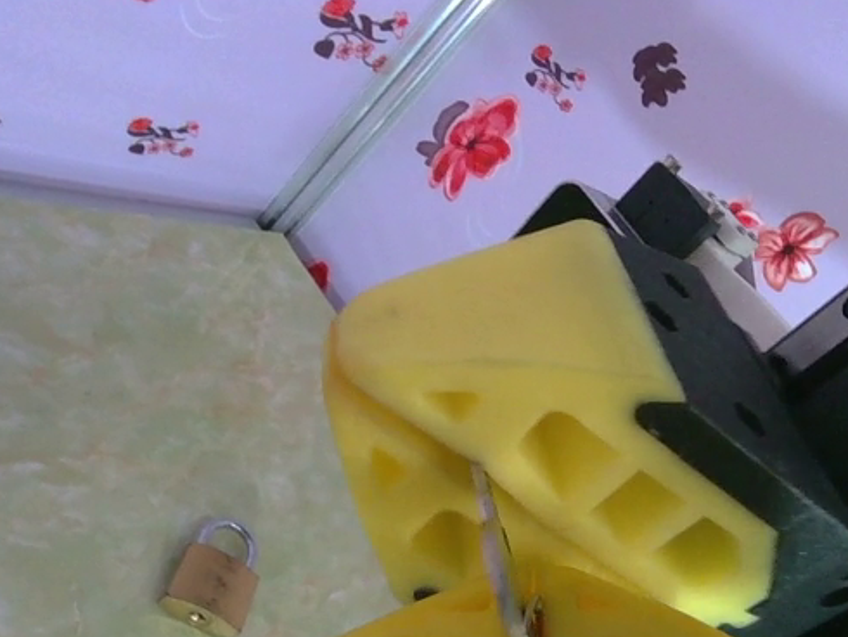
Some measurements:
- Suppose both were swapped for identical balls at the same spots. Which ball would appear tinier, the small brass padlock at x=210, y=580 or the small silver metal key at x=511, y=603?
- the small brass padlock
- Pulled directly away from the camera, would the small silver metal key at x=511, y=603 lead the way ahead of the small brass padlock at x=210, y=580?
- no
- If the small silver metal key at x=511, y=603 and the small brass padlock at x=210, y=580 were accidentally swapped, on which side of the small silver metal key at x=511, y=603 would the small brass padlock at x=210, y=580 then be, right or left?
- right
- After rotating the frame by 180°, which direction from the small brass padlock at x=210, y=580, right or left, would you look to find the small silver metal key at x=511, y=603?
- left
